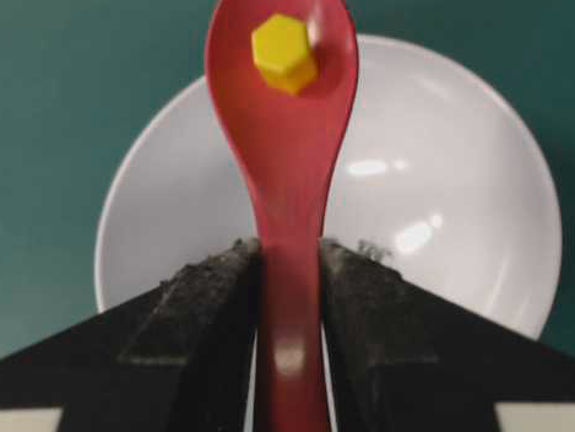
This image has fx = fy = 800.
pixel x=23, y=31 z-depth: 41.1 cm.
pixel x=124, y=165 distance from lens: 28.2 cm.
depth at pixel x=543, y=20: 35.1 cm.
